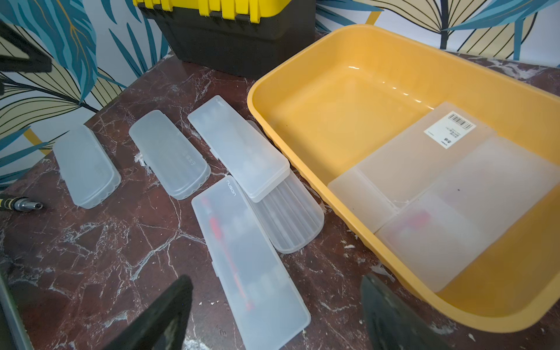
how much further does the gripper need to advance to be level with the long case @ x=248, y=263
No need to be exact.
Around 10 centimetres.
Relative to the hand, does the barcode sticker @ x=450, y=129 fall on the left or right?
Right.
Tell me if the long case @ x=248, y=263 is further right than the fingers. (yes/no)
No.
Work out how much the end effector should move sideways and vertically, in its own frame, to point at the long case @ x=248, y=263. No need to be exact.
3 centimetres to the left, then 11 centimetres down.
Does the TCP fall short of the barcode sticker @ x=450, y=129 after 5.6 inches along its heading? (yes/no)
Yes.
